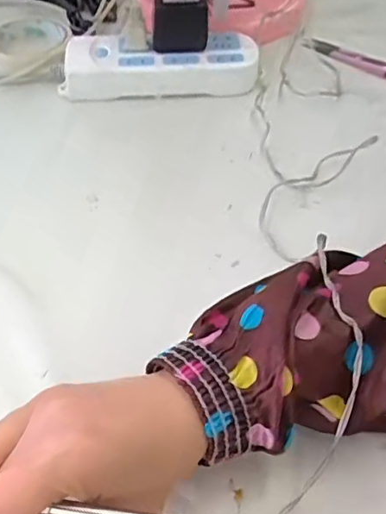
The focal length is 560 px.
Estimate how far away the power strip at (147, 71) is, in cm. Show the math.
Edge pixels: (63, 68), (258, 66)
Physical size: about 18.9 cm
Size in the image = sqrt((258 - 63)^2 + (68 - 66)^2) = 195 px
Depth = focal length * physical size / size in the image = 560 * 18.9 / 195 = 54.3 cm
